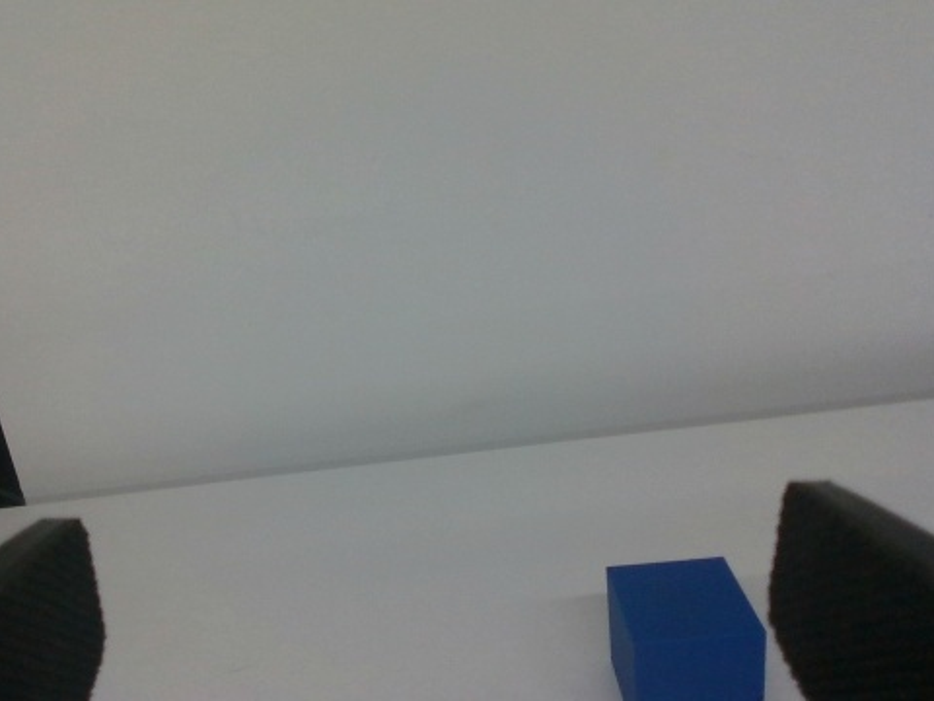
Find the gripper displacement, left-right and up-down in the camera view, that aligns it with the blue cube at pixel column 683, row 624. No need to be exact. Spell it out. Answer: Ten centimetres to the right and fifteen centimetres down.
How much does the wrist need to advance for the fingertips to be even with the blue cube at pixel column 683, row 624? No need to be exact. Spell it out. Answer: Seventeen centimetres.
